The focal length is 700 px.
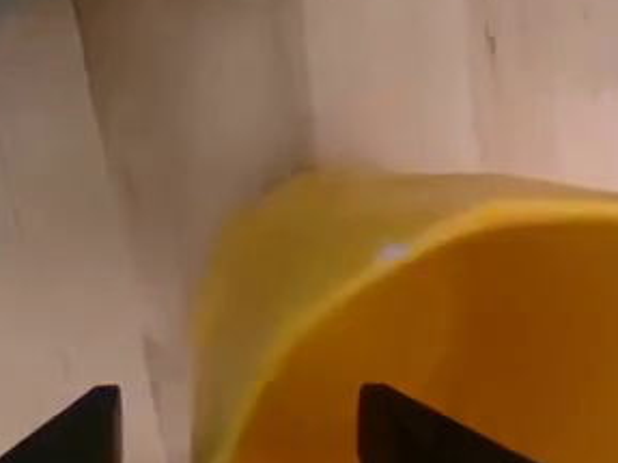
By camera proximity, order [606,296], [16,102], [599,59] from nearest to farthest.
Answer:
[606,296] → [16,102] → [599,59]

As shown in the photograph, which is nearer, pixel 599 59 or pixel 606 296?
pixel 606 296

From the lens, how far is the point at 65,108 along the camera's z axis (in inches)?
6.12

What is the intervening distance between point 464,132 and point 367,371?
6.2 cm

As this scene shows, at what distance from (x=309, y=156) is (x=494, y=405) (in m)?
0.070

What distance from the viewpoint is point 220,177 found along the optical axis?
0.167 meters

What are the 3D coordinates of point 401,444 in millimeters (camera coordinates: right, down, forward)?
(12, 27, 90)

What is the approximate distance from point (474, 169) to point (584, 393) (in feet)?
0.207

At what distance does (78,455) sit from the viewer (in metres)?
0.074

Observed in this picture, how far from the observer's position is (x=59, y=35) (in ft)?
0.499

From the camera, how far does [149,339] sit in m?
0.169

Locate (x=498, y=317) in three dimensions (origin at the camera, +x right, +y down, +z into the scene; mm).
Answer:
(40, 19, 158)

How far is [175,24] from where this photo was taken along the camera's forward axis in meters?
0.159

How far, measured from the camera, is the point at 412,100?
0.174 metres

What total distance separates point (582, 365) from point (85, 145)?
0.113 m

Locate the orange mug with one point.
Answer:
(511,440)

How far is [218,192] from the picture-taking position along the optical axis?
0.551 ft

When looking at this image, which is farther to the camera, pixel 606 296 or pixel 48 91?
pixel 48 91
